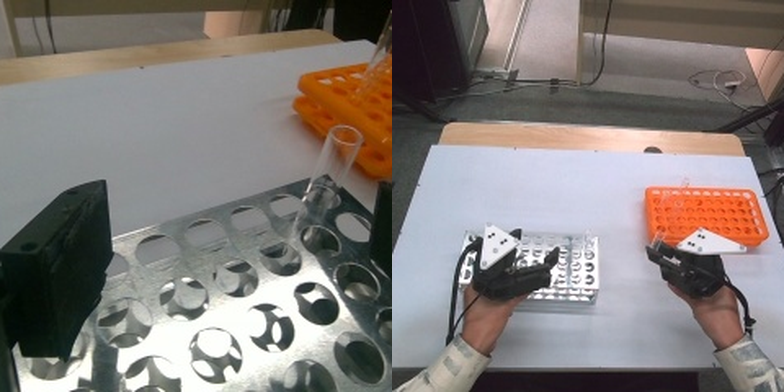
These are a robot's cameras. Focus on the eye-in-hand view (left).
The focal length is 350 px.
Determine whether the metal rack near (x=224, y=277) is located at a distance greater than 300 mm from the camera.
nope
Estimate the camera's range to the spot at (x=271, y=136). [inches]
13.6 in
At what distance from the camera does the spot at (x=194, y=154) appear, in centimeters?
31.3 cm
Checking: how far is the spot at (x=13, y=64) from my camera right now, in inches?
16.8 in
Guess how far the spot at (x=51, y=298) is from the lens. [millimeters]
67 mm
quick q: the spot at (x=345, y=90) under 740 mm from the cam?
yep
